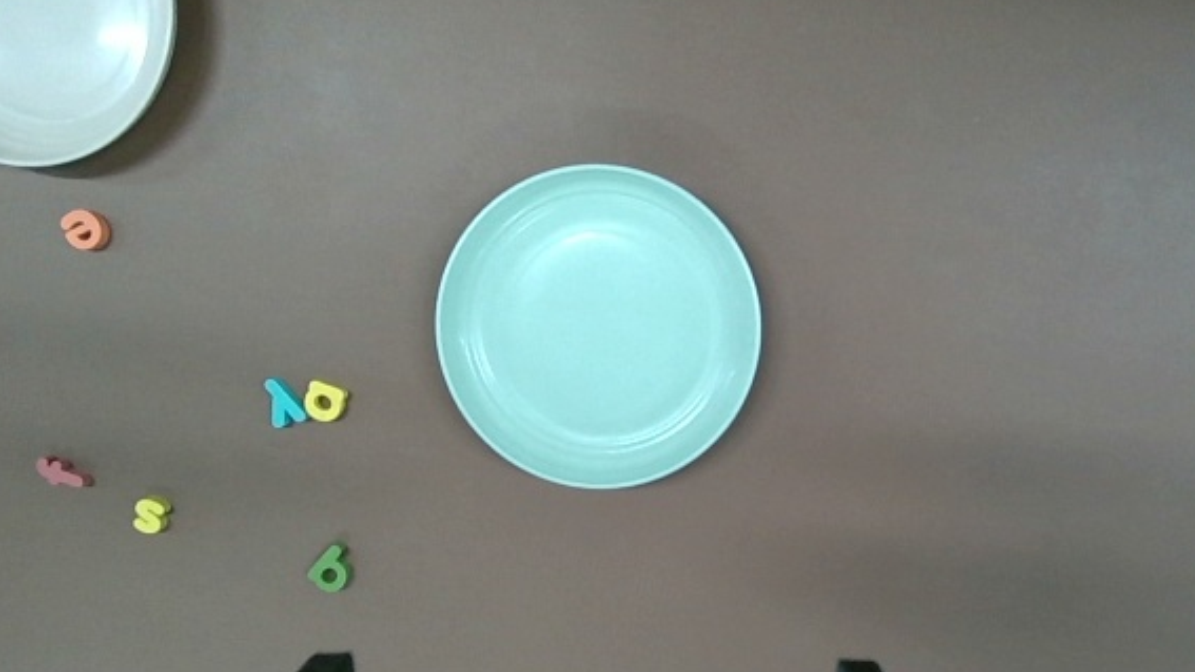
Judging by the image, how wide do you think the blue plate is? I need it in inches. Round it. Answer: about 8 inches
Find the distance between the blue plate and the camera. I need it in inches. Round it. Answer: about 20 inches
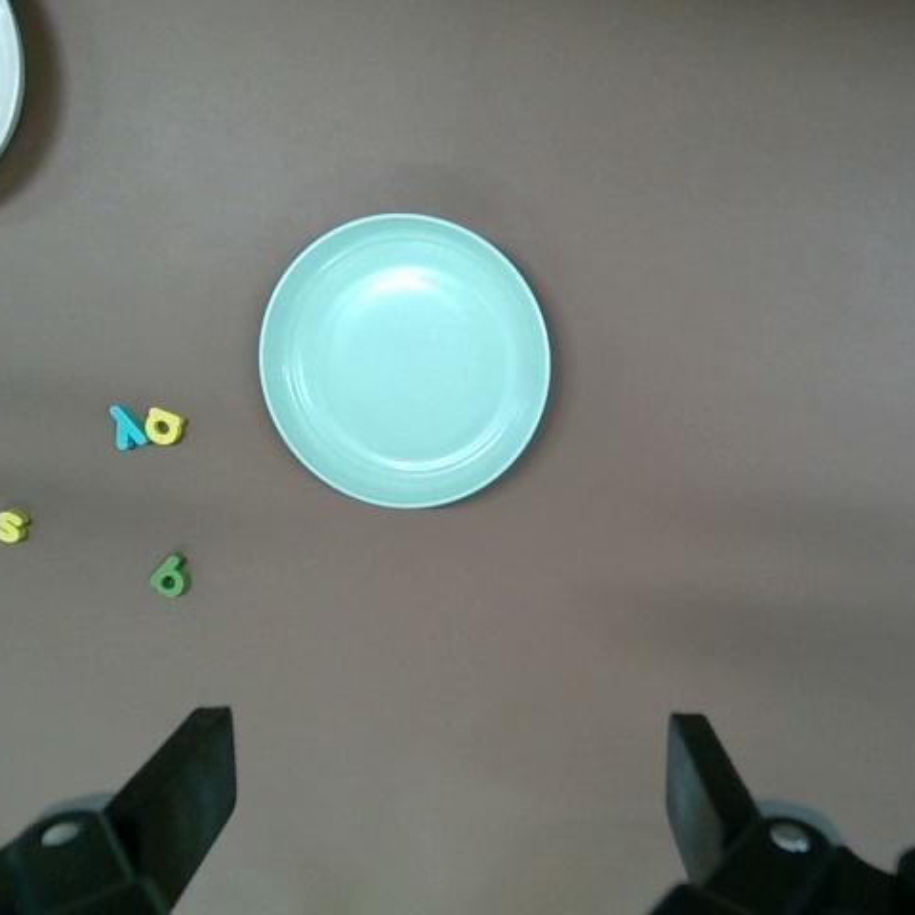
Find the distance between the blue plate and the camera. I need it in inches. Round it. Answer: about 20 inches
